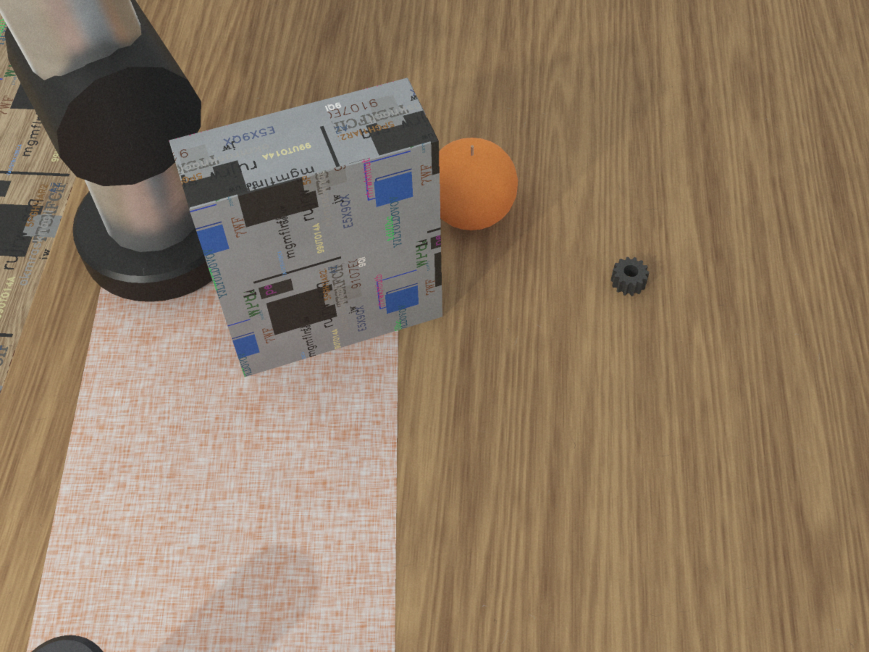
The depth at the box at (318, 222) is 72.3 cm.
The estimated distance from the box at (318, 222) to the gear at (632, 271) is 29.8 cm.
From the lens, the point at (865, 365) is about 84.0 cm away.
The distance separating the point at (59, 35) and the point at (865, 365) is roughly 64.8 cm.
